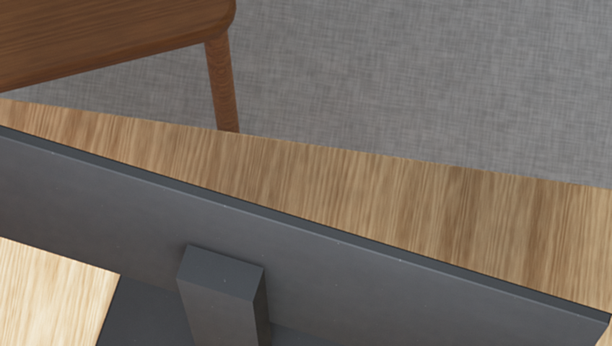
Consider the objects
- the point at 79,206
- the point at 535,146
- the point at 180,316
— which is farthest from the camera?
the point at 535,146

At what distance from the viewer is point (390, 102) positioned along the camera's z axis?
257.4 centimetres

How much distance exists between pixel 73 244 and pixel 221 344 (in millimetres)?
142

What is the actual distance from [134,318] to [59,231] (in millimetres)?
184

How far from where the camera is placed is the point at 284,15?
8.559 feet

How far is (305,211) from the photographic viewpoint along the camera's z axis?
1648 mm

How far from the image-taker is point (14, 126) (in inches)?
65.73

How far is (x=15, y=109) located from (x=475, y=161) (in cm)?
99.3

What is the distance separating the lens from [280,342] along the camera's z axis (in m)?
1.606

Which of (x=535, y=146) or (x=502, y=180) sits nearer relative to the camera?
(x=502, y=180)

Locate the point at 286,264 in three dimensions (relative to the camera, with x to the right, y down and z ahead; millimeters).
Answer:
(-13, 61, 1322)

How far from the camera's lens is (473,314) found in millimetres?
1289

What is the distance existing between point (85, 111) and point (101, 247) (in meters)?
0.243

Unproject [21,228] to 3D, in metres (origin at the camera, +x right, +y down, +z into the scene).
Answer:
(-0.214, 0.042, 1.487)

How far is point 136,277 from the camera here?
1525 millimetres

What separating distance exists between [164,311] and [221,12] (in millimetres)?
580

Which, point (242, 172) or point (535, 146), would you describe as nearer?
point (242, 172)

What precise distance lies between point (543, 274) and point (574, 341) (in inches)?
14.28

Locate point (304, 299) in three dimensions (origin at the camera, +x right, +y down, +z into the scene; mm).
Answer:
(-1, 90, 1408)

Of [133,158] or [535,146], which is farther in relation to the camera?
[535,146]

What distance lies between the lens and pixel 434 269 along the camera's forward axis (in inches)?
47.82

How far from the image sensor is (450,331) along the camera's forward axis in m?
1.356

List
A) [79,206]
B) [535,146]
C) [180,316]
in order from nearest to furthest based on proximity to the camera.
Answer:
1. [79,206]
2. [180,316]
3. [535,146]
